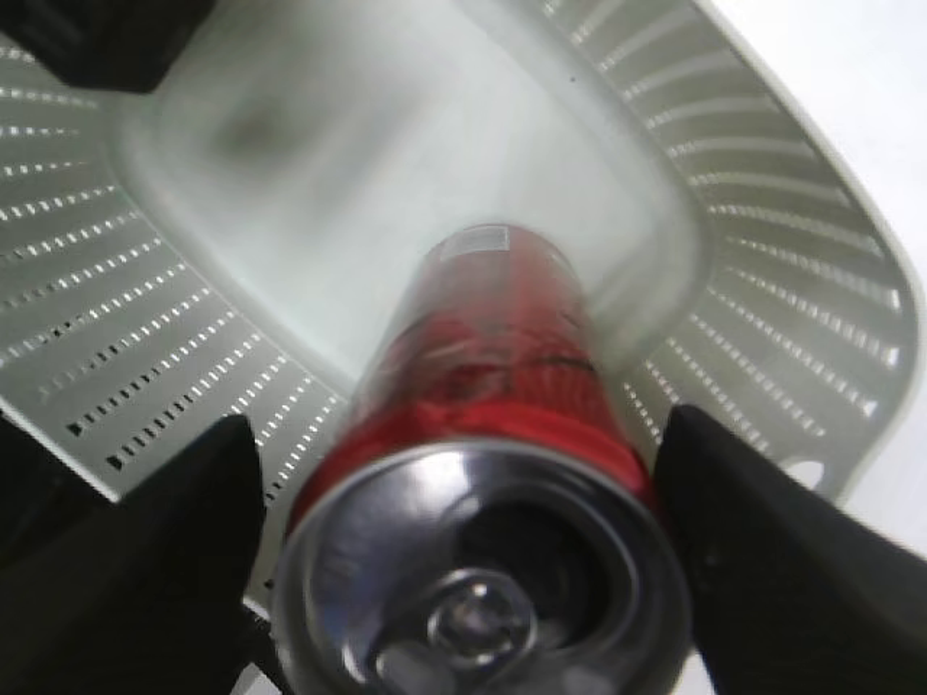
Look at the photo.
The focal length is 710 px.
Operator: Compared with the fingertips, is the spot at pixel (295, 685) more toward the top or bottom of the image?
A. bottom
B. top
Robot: A.
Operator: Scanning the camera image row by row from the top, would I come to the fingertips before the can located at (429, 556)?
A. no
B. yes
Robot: B.
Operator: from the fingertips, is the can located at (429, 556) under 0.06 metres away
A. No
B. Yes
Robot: B.
